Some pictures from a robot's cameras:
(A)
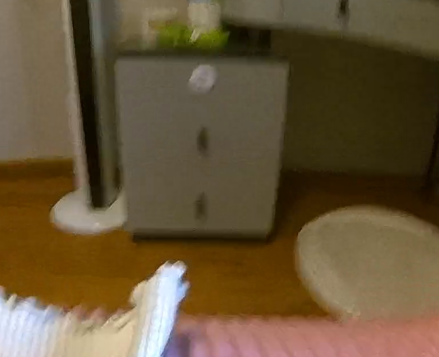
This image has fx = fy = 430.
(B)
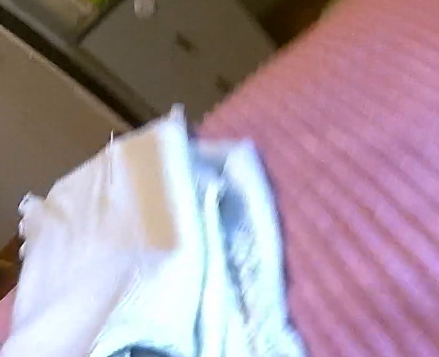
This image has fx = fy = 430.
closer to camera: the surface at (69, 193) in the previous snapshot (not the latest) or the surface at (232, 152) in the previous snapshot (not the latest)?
The surface at (232, 152) in the previous snapshot (not the latest)
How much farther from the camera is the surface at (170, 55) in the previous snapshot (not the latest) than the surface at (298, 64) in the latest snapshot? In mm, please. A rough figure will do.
652 mm
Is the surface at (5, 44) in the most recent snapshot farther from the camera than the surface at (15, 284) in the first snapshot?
Yes
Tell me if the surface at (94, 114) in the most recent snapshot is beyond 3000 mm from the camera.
No
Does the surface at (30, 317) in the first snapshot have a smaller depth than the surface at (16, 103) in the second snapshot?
Yes
